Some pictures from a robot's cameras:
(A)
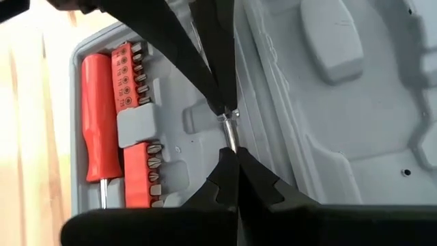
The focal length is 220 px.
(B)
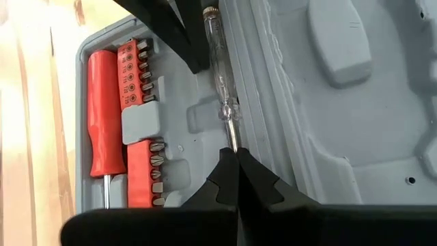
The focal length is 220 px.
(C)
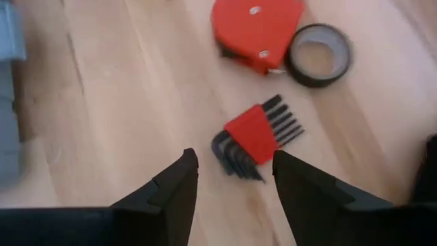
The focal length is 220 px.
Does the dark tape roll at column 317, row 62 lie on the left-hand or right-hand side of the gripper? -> right
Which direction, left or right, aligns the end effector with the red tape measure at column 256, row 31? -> right
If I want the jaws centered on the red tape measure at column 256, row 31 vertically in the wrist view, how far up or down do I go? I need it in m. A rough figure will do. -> 0.06 up
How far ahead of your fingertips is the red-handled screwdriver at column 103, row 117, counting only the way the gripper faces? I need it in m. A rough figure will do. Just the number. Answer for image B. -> 0.05
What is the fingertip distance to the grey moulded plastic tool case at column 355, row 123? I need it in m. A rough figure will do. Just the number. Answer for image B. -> 0.07
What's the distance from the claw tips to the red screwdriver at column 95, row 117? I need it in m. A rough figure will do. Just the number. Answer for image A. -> 0.09
